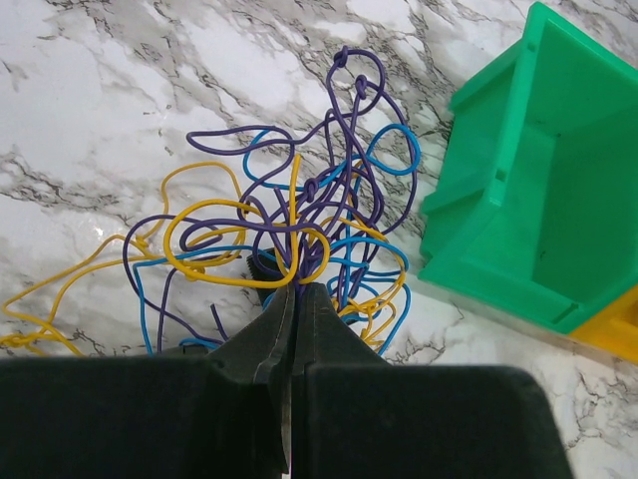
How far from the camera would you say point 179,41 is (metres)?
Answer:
0.246 metres
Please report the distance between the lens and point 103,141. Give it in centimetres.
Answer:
22.2 centimetres
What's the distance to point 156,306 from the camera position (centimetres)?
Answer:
21.6 centimetres
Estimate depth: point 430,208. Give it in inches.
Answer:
10.6 inches
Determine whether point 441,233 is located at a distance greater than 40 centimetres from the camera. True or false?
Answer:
false
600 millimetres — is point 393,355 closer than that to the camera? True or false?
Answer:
true
